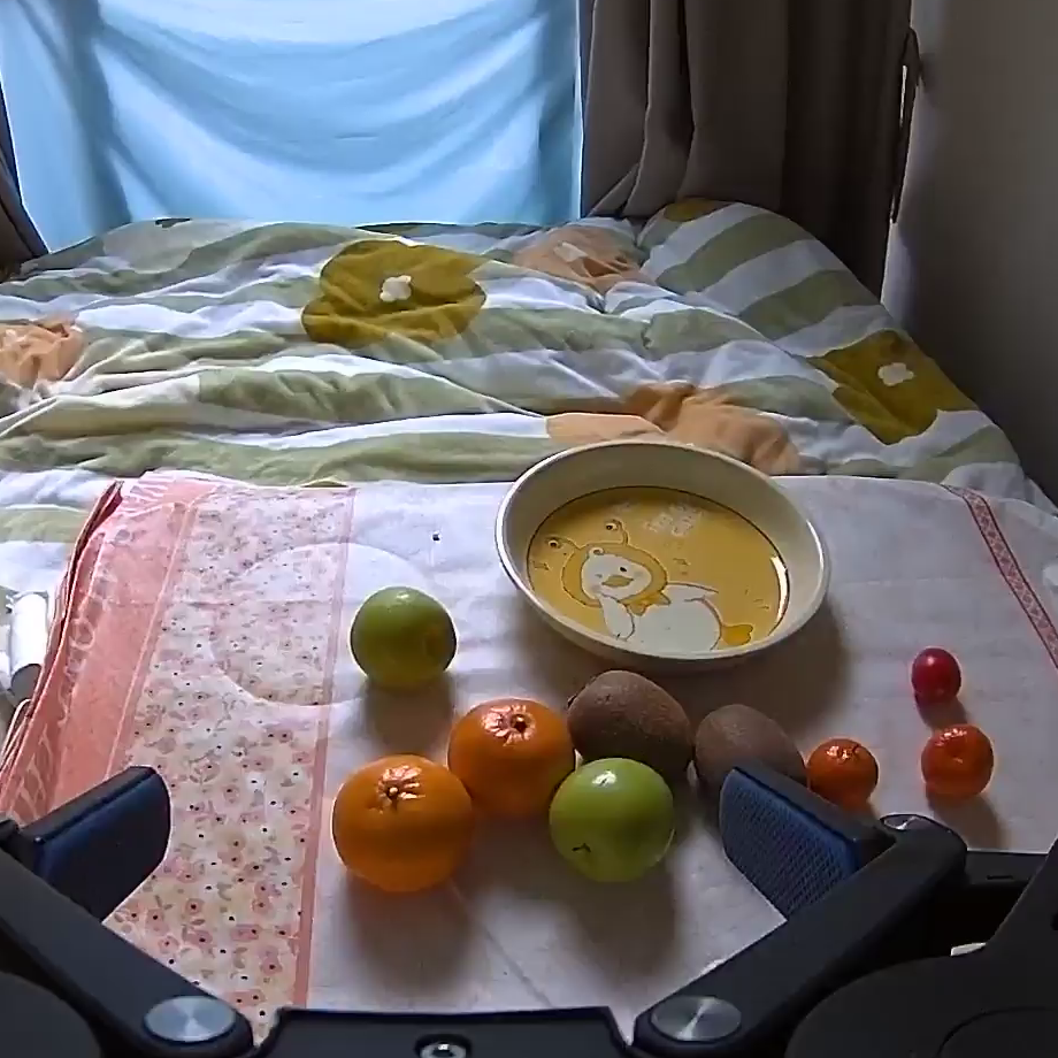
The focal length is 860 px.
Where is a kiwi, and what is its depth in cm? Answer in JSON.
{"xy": [619, 712], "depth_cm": 39.7}
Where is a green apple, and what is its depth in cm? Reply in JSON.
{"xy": [613, 811], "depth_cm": 35.0}
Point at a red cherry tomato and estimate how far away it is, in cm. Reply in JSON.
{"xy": [932, 671], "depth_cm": 42.9}
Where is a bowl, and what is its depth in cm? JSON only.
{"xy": [664, 556], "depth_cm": 52.8}
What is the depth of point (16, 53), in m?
1.355
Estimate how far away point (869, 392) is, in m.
1.016
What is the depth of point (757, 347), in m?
1.029
